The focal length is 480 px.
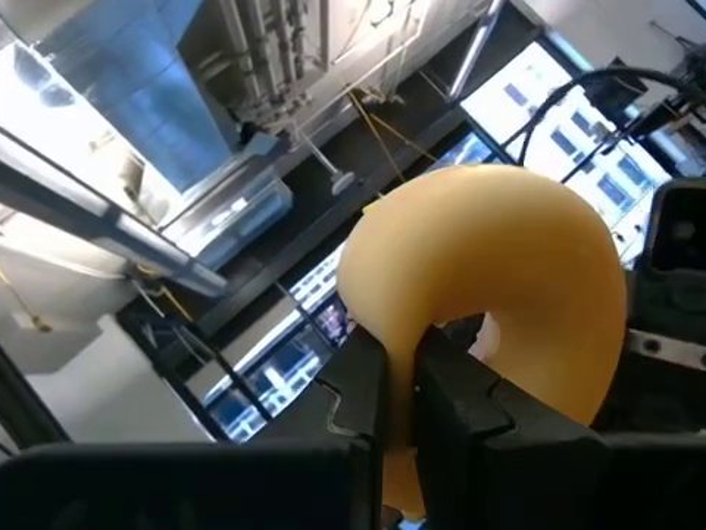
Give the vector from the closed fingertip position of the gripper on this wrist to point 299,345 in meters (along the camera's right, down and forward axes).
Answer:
(-0.524, 0.747, 4.490)

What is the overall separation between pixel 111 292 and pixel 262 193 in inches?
59.33

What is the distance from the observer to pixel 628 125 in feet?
11.514

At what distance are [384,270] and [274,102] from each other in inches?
143.36

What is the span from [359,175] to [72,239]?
259.7cm

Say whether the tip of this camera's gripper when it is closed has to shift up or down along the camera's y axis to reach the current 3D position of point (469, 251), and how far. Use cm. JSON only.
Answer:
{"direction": "up", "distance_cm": 2.0}

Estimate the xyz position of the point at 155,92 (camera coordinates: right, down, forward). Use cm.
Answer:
(-82.3, -71.9, 198.3)

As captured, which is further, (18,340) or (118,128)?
(18,340)

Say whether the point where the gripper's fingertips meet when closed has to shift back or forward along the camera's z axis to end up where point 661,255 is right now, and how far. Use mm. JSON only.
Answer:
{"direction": "forward", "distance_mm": 110}

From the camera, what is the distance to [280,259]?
15.174 feet

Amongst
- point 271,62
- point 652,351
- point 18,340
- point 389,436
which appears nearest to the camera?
point 389,436

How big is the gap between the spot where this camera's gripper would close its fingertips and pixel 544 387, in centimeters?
3.8

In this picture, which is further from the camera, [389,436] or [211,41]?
[211,41]

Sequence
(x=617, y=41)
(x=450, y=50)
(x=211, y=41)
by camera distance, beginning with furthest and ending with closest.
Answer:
(x=450, y=50) → (x=617, y=41) → (x=211, y=41)

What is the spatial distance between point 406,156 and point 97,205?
11.176 feet

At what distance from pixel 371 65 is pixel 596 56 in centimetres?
210.2

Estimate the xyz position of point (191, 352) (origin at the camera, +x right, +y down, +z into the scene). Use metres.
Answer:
(-1.482, 0.805, 4.423)

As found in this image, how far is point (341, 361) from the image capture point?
0.082 m

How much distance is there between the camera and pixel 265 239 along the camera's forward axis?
466.9cm

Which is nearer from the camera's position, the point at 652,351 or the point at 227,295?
the point at 652,351

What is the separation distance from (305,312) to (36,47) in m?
3.469

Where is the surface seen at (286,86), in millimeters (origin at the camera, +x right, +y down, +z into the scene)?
(-489, -1307, 3492)

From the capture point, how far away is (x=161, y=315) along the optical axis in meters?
4.354

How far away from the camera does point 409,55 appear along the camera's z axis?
470.5 centimetres

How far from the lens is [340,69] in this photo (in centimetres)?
392.1

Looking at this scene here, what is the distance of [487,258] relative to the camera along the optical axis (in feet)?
0.329

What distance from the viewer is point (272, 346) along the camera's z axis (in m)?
4.585
